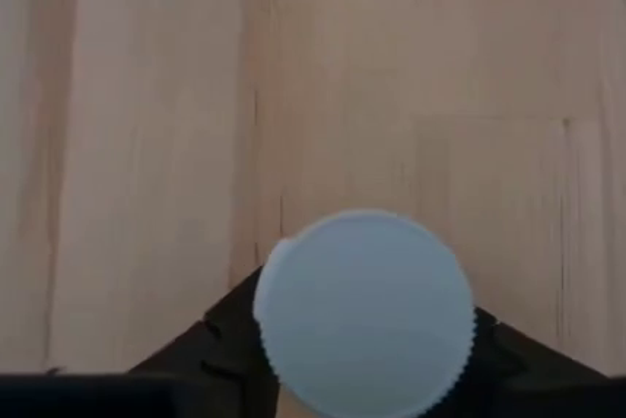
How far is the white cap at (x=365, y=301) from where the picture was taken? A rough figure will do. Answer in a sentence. The depth of the white cap at (x=365, y=301) is 6 cm.
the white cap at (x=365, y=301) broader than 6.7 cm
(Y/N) N
